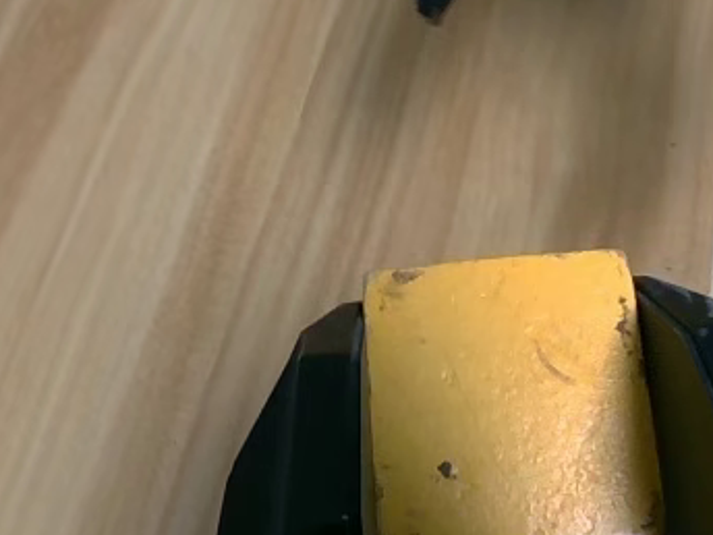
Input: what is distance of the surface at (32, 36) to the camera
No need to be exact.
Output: 29 cm
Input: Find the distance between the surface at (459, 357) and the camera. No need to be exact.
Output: 12 cm
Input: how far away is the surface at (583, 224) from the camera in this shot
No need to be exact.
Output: 26 cm
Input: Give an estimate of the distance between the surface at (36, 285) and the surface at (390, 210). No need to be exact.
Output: 11 cm
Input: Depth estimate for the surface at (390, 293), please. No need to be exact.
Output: 12 cm
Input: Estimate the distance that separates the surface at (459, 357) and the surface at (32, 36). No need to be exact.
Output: 24 cm
